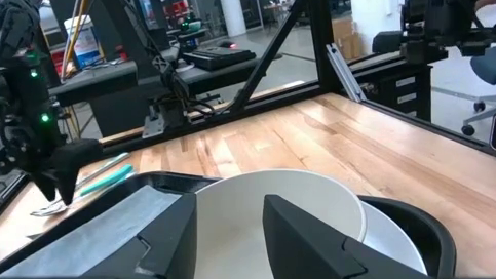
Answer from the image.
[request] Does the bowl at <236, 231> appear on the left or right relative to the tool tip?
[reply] Should be right.
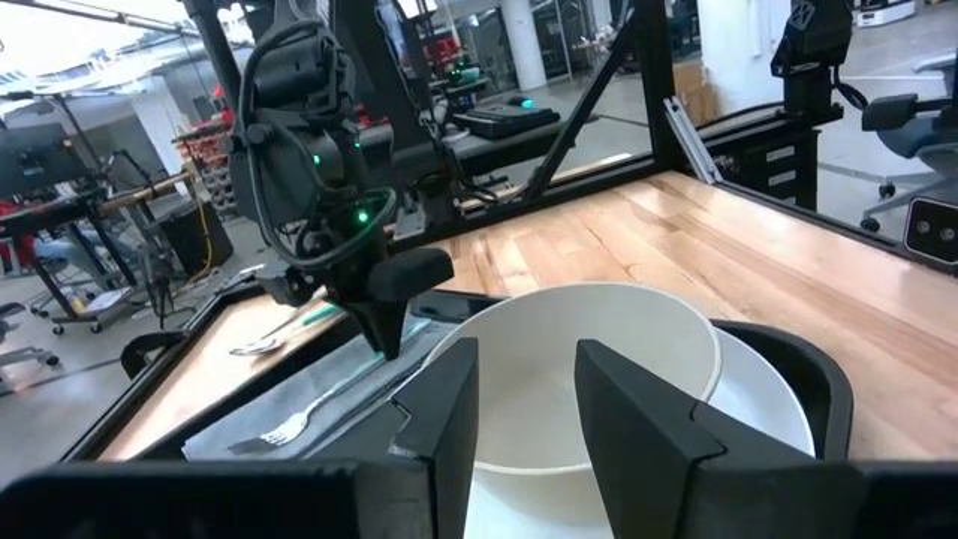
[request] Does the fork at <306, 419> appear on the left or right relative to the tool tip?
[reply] Should be left.
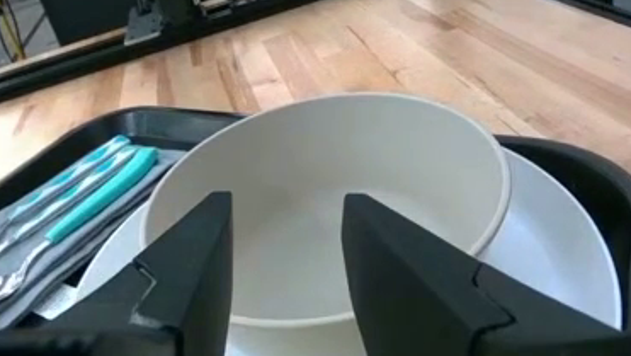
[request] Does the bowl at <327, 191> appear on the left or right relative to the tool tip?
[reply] Should be right.
